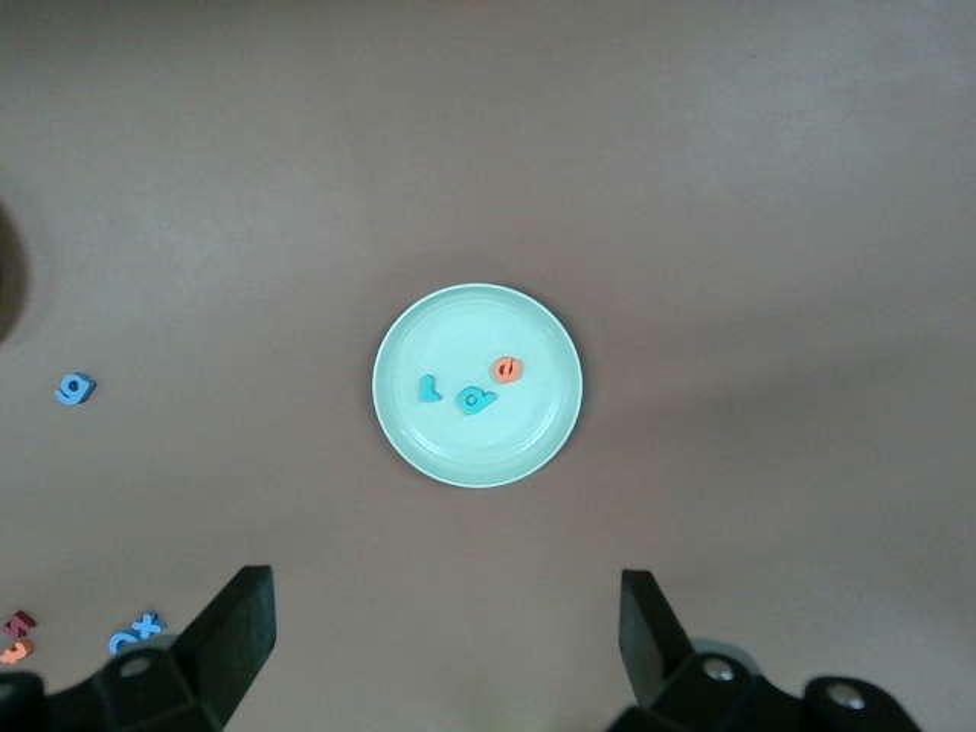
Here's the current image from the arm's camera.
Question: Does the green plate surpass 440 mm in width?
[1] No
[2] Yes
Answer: [1]

